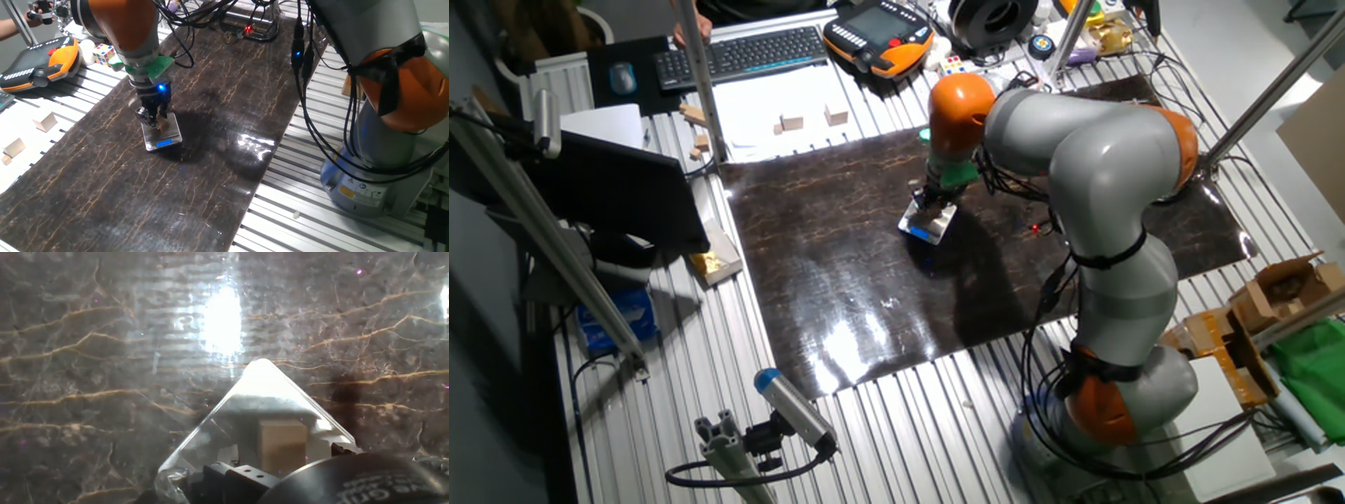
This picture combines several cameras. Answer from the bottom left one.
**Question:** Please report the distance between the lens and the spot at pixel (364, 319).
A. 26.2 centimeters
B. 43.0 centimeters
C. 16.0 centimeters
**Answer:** A. 26.2 centimeters

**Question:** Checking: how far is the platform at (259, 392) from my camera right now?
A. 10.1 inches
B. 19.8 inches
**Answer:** A. 10.1 inches

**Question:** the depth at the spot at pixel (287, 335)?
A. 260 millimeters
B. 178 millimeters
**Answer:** A. 260 millimeters

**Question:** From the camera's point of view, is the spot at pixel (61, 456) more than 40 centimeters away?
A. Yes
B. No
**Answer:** B. No

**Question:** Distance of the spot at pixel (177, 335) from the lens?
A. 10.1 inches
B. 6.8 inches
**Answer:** A. 10.1 inches

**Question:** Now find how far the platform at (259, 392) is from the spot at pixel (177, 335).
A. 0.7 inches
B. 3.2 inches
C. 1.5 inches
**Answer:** B. 3.2 inches

